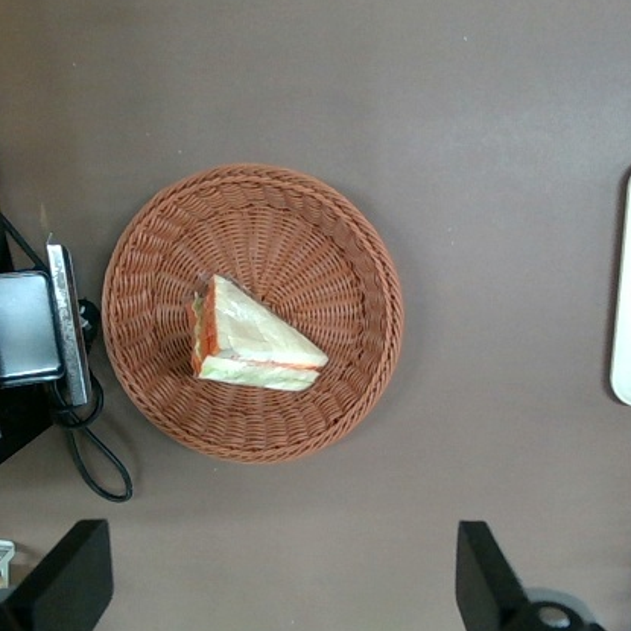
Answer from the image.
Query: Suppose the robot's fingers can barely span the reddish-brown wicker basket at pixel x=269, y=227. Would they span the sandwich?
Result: Yes.
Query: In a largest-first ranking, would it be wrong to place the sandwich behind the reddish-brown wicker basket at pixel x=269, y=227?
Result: No.
